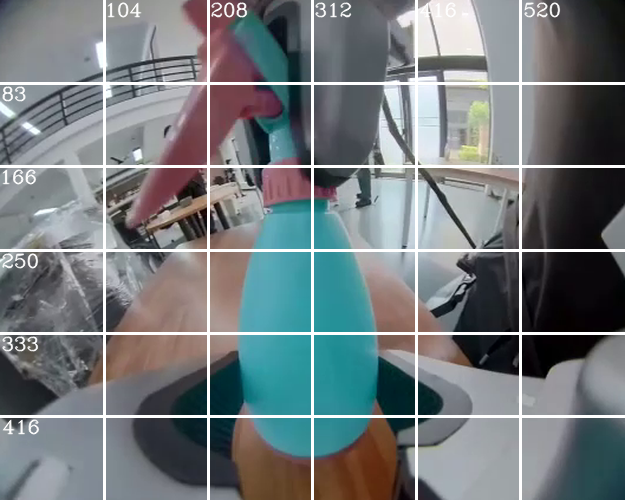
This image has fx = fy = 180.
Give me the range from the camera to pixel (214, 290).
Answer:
Pixel (214, 290) sits 31.6cm from the camera.
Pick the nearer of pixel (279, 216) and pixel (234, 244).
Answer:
Of pixel (279, 216) and pixel (234, 244), nearest the camera position is pixel (279, 216).
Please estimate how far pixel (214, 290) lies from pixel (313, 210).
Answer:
The real-world distance between pixel (214, 290) and pixel (313, 210) is approximately 32.1cm.
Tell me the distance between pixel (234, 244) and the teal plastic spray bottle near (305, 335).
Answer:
Pixel (234, 244) and the teal plastic spray bottle near (305, 335) sit about 47.3cm from each other.
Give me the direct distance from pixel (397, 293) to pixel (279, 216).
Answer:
Pixel (397, 293) and pixel (279, 216) are 22.4cm apart.
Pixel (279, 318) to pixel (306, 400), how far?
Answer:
Taking depth into account, pixel (279, 318) and pixel (306, 400) are 4.2cm apart.
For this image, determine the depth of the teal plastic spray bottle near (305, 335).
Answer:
Along the camera's viewing axis, the teal plastic spray bottle near (305, 335) is 7.0cm out.
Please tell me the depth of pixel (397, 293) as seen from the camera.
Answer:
The distance between the lens and pixel (397, 293) is 23.8cm.
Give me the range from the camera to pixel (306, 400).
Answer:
In camera coordinates, pixel (306, 400) has a depth of 6.6cm.
